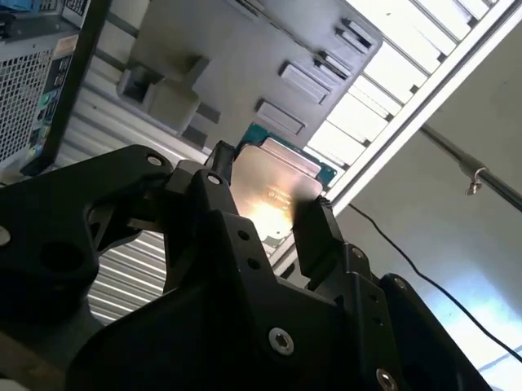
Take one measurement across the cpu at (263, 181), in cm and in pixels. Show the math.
Real span ≈ 3.1 cm
Edge pixels: (234, 159), (291, 203)
Span in pixels = √((291 − 234)² + (203 − 159)²) = 72 px
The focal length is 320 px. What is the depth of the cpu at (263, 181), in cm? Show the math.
Distance = focal length × real span ÷ span in pixels = 320 × 3.1 ÷ 72 = 13.8 cm
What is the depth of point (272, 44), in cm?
33.3
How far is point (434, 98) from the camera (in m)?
0.370
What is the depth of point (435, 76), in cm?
35.9
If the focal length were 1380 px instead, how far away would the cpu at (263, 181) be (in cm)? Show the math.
Distance = focal length × real span ÷ span in pixels = 1380 × 3.1 ÷ 72 = 59.4 cm
